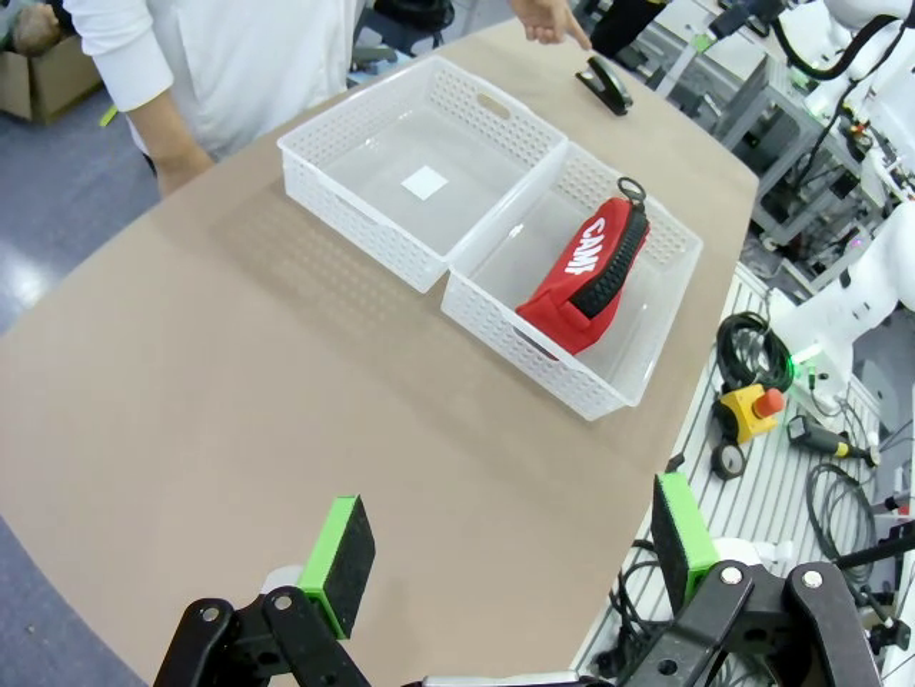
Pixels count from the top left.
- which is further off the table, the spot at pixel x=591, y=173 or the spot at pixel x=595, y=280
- The spot at pixel x=595, y=280.
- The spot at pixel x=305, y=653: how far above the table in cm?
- 32.5 cm.
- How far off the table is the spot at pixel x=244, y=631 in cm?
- 31.0 cm.
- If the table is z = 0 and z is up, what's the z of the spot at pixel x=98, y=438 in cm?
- 0.0 cm.
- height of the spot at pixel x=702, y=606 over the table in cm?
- 35.4 cm.
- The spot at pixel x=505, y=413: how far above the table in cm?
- 0.0 cm.
